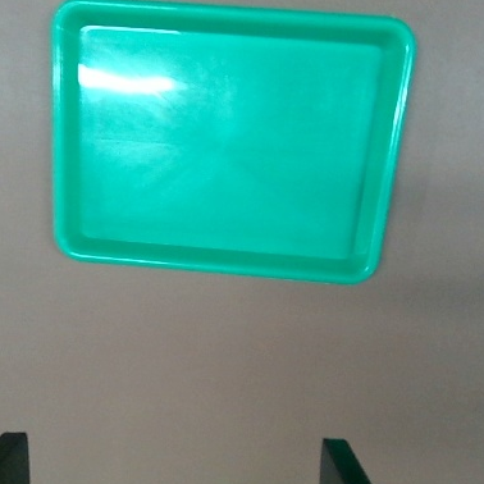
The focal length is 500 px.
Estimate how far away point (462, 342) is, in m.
0.557
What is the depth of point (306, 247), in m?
0.532
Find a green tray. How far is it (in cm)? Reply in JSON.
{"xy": [228, 140], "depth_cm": 50.3}
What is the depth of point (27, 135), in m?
0.512
